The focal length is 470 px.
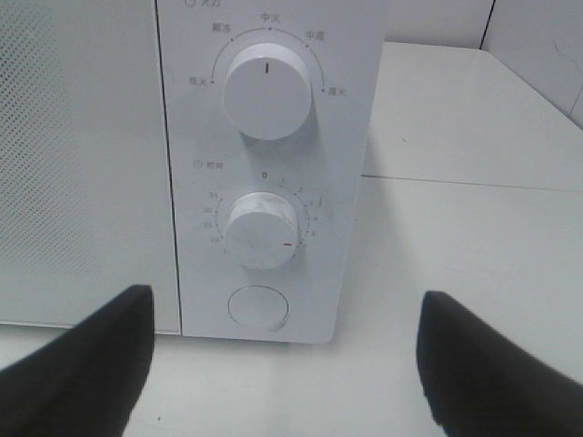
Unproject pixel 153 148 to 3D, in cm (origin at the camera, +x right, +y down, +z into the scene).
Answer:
(-6.6, -3.4, 22.3)

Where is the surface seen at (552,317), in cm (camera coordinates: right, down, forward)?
(19.4, 7.3, 35.4)

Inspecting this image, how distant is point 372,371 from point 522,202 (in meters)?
0.290

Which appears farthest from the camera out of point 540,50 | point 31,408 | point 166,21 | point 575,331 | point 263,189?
point 540,50

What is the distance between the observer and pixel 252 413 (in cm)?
27.0

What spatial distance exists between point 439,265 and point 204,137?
252 mm

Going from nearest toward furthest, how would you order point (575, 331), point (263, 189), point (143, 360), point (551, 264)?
1. point (143, 360)
2. point (263, 189)
3. point (575, 331)
4. point (551, 264)

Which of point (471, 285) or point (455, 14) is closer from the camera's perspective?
point (471, 285)

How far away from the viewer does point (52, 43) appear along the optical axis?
19.6 centimetres

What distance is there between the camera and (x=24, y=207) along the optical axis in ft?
0.790

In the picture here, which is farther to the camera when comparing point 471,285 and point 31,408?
point 471,285

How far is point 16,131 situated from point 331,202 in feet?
0.501

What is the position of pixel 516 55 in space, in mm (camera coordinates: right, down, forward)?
(406, -295, 841)

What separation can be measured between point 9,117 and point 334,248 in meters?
0.169

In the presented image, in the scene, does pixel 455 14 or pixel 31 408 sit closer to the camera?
pixel 31 408

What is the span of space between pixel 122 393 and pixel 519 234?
16.59 inches

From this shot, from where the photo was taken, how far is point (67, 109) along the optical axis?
21.3 cm

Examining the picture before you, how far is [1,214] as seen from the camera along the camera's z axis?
24.2cm

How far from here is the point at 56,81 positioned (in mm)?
205

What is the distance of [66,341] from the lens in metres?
0.087

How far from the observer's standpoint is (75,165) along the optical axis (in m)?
0.228

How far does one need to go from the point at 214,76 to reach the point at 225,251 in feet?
0.315

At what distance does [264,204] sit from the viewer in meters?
0.226
